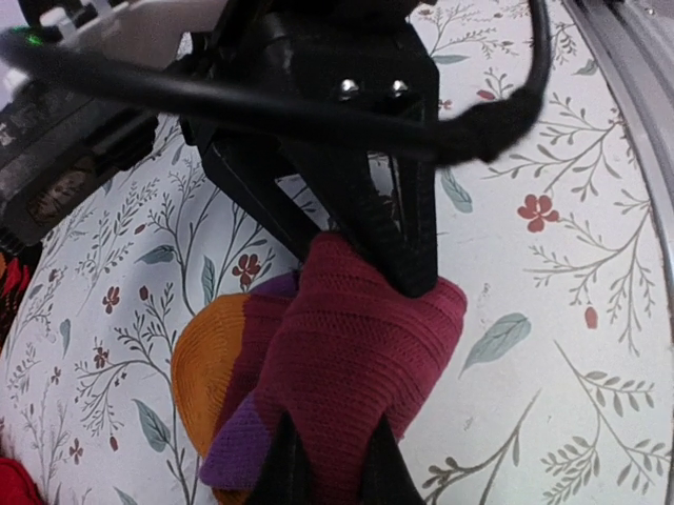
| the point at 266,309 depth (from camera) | 0.13 meters |
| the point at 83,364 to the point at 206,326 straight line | 0.10 meters |
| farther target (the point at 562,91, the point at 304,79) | the point at 562,91 |
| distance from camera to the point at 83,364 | 0.17 meters |
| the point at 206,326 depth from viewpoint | 0.14 meters |
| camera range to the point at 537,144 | 0.15 meters |
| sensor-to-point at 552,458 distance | 0.09 meters |
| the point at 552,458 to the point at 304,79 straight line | 0.13 meters |
